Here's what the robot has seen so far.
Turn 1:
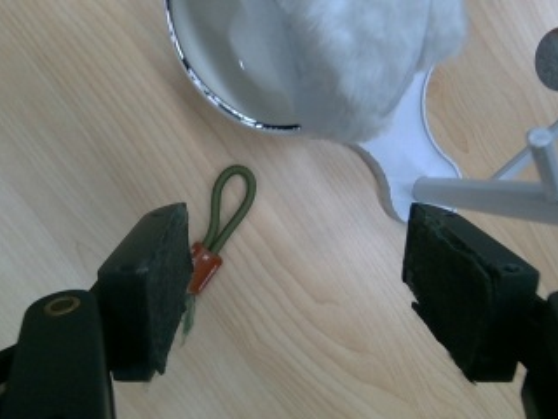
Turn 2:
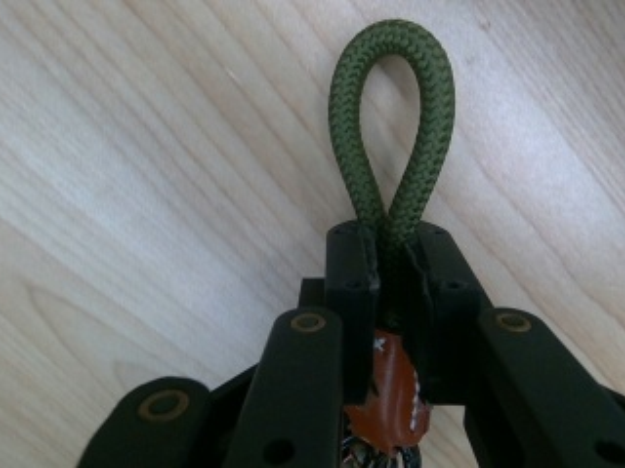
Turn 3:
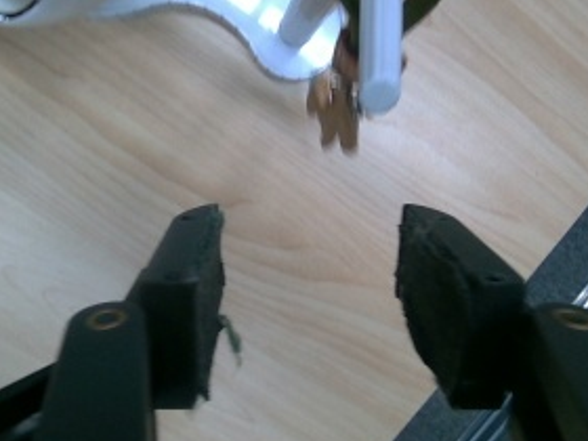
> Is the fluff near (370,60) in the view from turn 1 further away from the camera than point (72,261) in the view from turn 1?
no
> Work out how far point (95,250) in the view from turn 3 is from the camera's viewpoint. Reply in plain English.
The range from the camera to point (95,250) in the view from turn 3 is 29.5 cm.
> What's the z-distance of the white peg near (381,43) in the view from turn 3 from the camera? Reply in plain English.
The distance between the lens and the white peg near (381,43) in the view from turn 3 is 7.9 cm.
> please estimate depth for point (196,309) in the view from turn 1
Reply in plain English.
The camera is separated from point (196,309) in the view from turn 1 by 28.5 cm.
